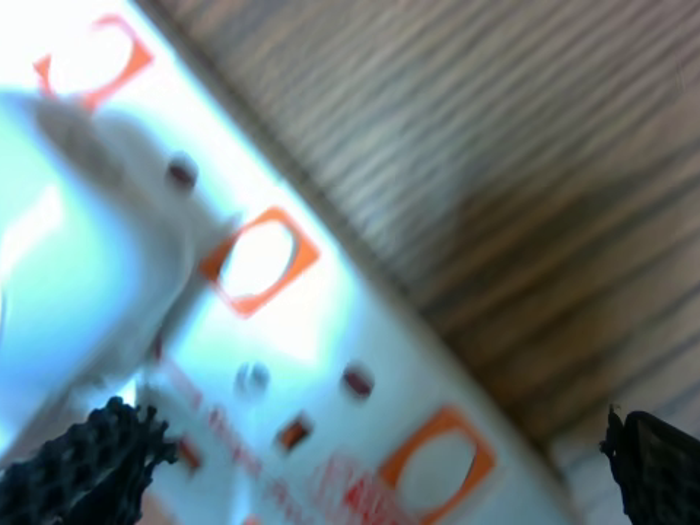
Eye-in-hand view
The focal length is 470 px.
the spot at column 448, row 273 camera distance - 11.2 cm
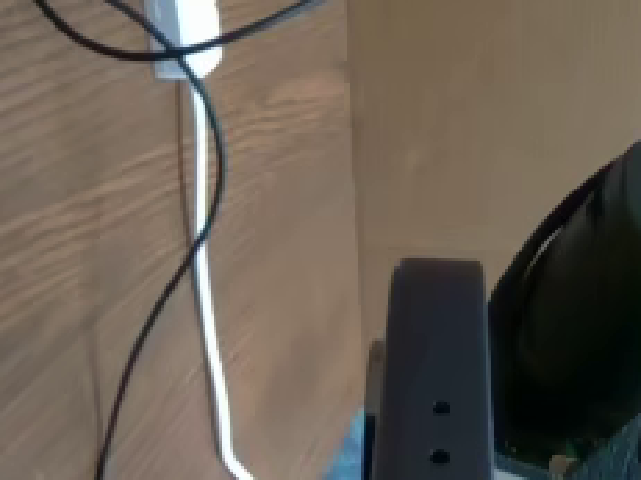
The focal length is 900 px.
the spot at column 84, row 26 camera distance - 51.5 cm
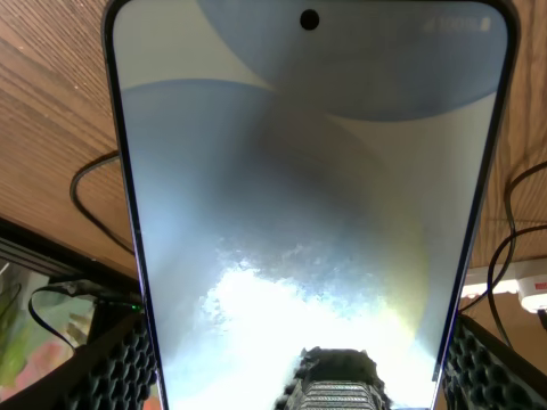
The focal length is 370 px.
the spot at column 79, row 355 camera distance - 7.0 cm
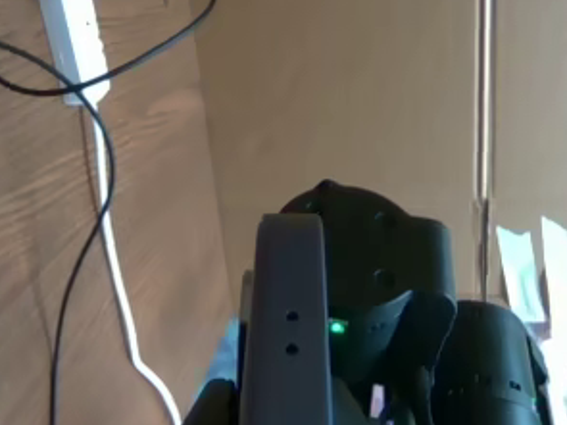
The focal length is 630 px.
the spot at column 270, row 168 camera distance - 103.5 cm
